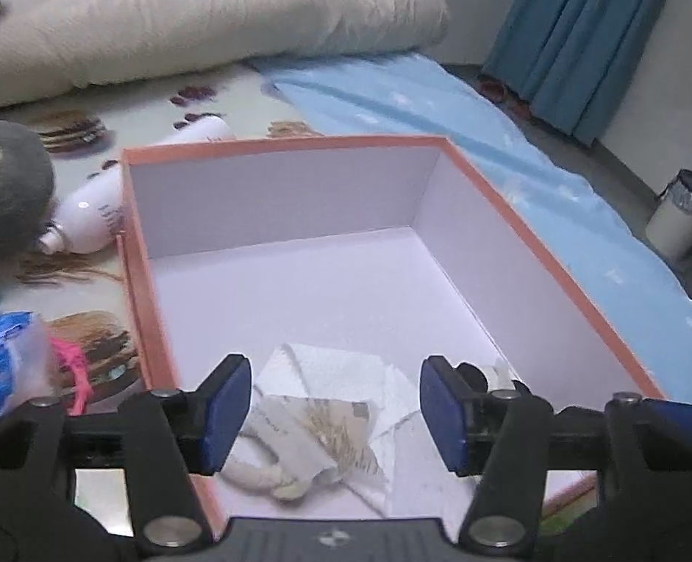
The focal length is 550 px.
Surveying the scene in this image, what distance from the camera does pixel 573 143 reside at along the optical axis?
2.247 m

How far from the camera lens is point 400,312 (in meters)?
0.508

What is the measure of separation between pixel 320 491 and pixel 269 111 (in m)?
0.501

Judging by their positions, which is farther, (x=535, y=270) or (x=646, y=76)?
(x=646, y=76)

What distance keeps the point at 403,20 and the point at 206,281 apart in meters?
0.659

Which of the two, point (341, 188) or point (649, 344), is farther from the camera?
point (649, 344)

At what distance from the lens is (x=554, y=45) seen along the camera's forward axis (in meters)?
2.061

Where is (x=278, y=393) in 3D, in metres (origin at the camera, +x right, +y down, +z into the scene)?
(-0.050, 0.083, 0.400)

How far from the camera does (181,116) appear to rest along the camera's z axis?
0.635 m

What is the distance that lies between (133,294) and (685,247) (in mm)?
2028

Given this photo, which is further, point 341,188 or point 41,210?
point 341,188

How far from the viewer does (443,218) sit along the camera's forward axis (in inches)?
21.30

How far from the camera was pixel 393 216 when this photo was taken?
0.570 meters

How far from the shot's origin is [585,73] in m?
2.015

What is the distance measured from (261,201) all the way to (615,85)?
2056mm

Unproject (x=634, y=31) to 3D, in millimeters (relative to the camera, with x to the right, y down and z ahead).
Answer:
(1150, -964, 1796)

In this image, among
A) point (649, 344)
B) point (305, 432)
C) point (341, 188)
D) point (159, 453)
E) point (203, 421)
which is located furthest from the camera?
point (649, 344)

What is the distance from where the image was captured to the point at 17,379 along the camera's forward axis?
0.295 m

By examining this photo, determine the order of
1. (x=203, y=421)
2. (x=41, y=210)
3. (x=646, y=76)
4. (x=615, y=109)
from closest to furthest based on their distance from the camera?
(x=203, y=421) < (x=41, y=210) < (x=646, y=76) < (x=615, y=109)

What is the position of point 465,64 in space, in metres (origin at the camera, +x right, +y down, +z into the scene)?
(0.549, -0.975, 2.321)

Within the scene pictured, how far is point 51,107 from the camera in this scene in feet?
1.892

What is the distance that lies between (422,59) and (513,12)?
1513 mm

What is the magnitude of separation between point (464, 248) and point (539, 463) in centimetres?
45.1
